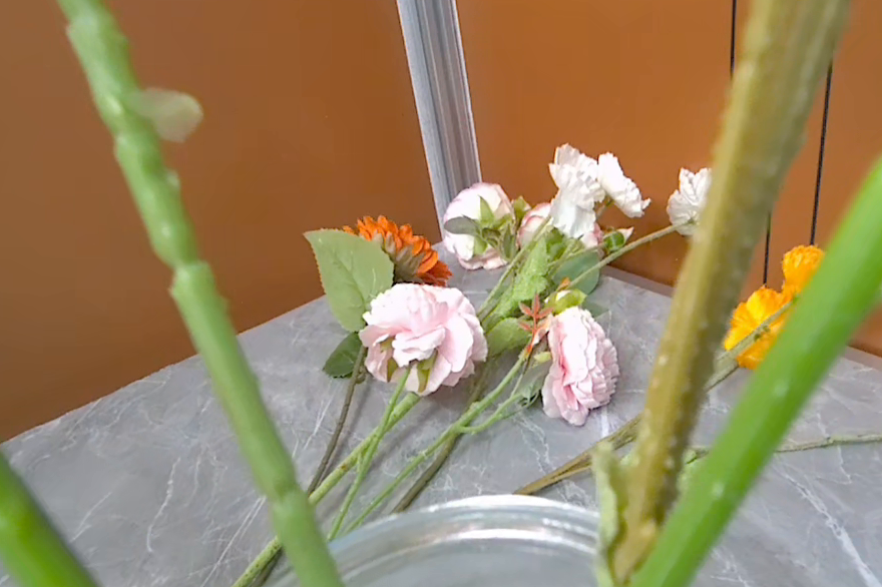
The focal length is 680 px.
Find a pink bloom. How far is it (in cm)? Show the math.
Location: (419, 334)
Edges: (366, 354), (477, 316)
Apparent size = √((477 - 366)² + (354 - 316)²) = 117 px
Physical size ≈ 7.6 cm
Depth = focal length · physical size / apparent size = 680 · 7.6 / 117 = 44.2 cm
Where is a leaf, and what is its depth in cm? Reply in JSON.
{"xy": [352, 262], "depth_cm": 55.2}
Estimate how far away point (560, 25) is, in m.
0.590
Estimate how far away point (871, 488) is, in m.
0.359
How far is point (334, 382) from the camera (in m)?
0.513
